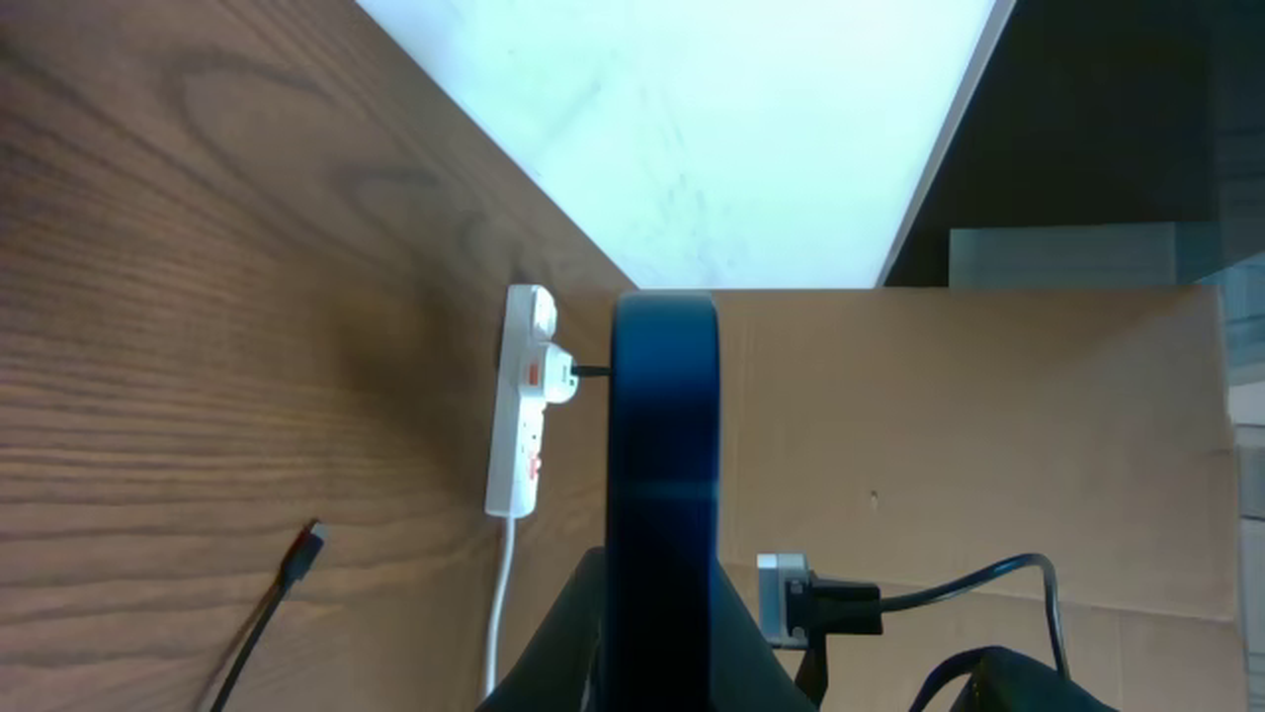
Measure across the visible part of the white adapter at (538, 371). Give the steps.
True size ≈ 20.3 cm
Edges: (524, 515), (547, 291)
Apparent size = √((547 − 524)² + (515 − 291)²) = 225 px
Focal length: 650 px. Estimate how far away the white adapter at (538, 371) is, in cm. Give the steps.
Depth = focal length × true size ÷ apparent size = 650 × 20.3 ÷ 225 = 58.6 cm
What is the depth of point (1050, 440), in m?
0.814
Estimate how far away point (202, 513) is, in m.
0.286
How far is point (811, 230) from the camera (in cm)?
71.1
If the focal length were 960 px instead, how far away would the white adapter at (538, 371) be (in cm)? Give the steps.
Depth = focal length × true size ÷ apparent size = 960 × 20.3 ÷ 225 = 86.6 cm
